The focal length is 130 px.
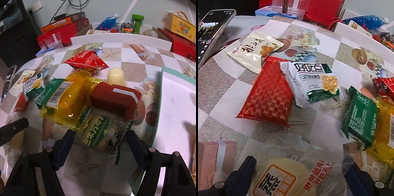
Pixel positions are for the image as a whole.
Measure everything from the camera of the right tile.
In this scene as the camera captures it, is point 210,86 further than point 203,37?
No

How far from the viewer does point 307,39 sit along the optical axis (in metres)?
0.270

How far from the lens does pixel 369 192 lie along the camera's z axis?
0.178 ft

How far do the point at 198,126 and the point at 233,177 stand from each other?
0.324ft

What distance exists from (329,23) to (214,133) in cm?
48.0

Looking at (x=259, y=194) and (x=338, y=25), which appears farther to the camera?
(x=338, y=25)

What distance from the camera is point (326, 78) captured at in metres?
0.172

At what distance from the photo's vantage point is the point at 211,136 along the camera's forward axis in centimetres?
12.8

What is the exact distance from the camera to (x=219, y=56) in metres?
0.172

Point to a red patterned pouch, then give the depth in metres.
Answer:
[269, 94], 0.161 metres

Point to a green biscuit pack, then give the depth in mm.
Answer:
(359,119), 146 mm

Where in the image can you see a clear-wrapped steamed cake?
[281,187]

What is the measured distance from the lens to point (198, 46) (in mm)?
178

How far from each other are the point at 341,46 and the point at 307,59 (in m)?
0.101

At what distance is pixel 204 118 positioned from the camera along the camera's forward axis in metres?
0.135

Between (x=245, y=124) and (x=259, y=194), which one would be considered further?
(x=245, y=124)

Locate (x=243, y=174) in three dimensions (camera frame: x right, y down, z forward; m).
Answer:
(-0.036, 0.050, 0.073)

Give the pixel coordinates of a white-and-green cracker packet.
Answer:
(313, 81)

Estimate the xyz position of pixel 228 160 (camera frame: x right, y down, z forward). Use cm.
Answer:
(-7.4, 6.4, 11.9)

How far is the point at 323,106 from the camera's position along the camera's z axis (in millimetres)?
178

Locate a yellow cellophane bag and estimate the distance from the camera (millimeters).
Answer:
[391,134], 129 millimeters

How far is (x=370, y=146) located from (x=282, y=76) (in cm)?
14.7
